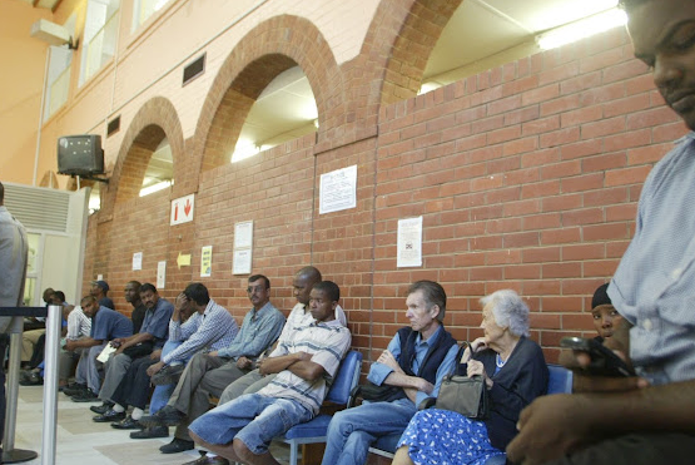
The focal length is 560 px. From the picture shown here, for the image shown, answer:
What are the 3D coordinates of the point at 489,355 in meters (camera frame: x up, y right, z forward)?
(-0.62, 0.72, 2.82)

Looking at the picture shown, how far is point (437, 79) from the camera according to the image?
6281mm

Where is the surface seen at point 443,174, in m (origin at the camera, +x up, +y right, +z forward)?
(0.38, 0.64, 3.74)

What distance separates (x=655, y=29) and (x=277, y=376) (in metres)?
3.10

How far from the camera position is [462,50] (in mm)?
5608

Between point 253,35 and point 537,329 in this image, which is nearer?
point 537,329

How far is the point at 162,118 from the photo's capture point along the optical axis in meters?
7.99

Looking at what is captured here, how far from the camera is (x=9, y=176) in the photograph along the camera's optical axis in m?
13.1

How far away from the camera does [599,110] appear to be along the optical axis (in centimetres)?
295

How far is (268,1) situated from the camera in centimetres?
608

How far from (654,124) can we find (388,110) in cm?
196

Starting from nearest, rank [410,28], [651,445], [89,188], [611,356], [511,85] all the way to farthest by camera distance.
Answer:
[651,445]
[611,356]
[511,85]
[410,28]
[89,188]

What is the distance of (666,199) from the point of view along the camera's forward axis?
0.93 m

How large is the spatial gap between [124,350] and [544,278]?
4.43 m

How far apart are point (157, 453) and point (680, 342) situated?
4.34 m

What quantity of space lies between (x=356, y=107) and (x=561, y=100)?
1.82 meters

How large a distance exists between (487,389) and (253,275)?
10.6ft

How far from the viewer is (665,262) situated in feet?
2.79

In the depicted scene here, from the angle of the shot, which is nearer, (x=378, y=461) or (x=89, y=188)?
(x=378, y=461)

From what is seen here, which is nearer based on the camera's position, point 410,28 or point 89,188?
point 410,28

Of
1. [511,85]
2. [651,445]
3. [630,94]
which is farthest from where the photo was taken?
[511,85]

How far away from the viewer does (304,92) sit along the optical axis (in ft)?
22.9

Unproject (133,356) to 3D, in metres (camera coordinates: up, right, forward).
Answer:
(-1.27, -2.18, 5.78)
